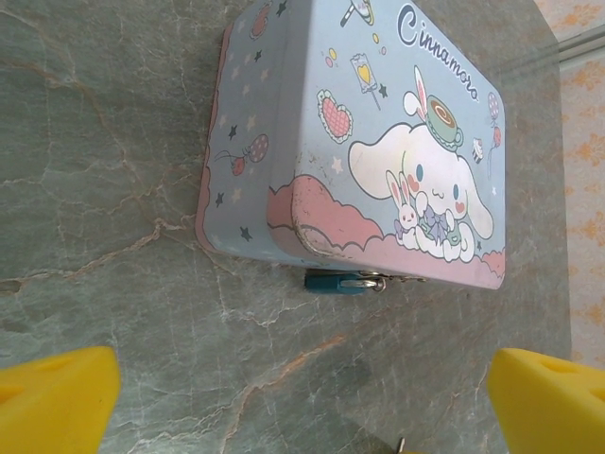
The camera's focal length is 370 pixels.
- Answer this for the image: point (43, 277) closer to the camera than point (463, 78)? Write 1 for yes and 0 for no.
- 1
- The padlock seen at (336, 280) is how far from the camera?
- Close to 20 centimeters.
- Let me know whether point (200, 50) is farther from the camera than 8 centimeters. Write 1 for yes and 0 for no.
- 1
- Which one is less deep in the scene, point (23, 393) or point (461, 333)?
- Going with point (23, 393).
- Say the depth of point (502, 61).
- Point (502, 61) sits about 46 centimeters away.
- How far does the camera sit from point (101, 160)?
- It's roughly 15 centimeters from the lens.
